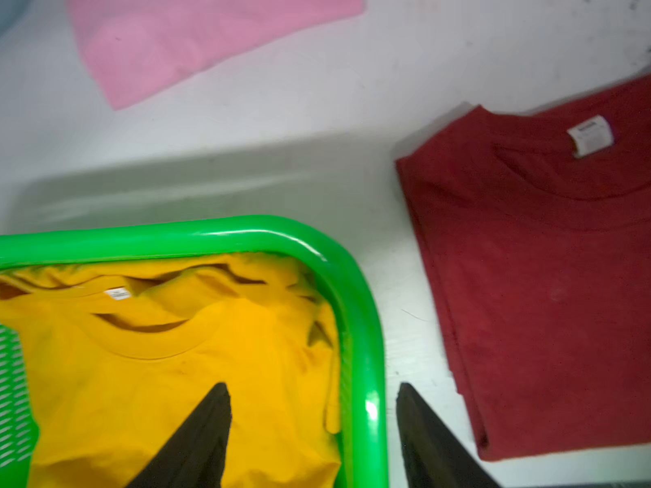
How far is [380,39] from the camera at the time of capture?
0.23 m

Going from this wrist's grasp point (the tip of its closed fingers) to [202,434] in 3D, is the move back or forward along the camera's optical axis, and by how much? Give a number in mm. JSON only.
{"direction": "back", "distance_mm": 24}

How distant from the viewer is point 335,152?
23.1 cm

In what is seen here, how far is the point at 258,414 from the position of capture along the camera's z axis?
0.745 ft

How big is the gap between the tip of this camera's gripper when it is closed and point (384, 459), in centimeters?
8.1

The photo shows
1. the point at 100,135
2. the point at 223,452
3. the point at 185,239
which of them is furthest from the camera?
the point at 100,135

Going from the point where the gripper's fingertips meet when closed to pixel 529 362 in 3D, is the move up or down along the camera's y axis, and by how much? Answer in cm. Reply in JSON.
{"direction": "down", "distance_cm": 3.1}

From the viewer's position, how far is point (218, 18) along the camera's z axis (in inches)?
9.12

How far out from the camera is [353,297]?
14.2 centimetres

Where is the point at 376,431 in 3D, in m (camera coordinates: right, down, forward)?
(0.026, 0.089, 0.142)

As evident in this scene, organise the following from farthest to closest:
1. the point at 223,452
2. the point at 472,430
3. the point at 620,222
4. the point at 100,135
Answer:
the point at 100,135 > the point at 472,430 > the point at 620,222 > the point at 223,452

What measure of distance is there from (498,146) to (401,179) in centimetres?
6.9

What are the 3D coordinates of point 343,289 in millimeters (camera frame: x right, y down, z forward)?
(9, 22, 143)

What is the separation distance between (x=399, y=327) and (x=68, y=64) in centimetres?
39.6

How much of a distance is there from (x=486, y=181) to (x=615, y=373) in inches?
5.96

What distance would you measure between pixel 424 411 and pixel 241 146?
0.747 ft

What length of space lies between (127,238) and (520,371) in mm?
277

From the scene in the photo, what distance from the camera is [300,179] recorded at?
23.5 cm

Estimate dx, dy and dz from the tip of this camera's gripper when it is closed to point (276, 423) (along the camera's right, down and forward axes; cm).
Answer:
(-3.6, 8.9, 13.0)

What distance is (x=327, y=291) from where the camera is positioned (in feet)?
0.51

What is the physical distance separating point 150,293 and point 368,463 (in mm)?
170

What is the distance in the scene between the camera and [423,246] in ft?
0.72

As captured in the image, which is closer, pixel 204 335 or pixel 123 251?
pixel 123 251

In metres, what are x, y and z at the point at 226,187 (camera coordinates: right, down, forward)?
(-0.090, -0.048, 0.242)

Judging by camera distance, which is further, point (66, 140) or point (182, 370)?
point (66, 140)

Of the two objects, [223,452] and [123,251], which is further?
[123,251]

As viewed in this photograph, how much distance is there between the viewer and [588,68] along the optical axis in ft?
0.69
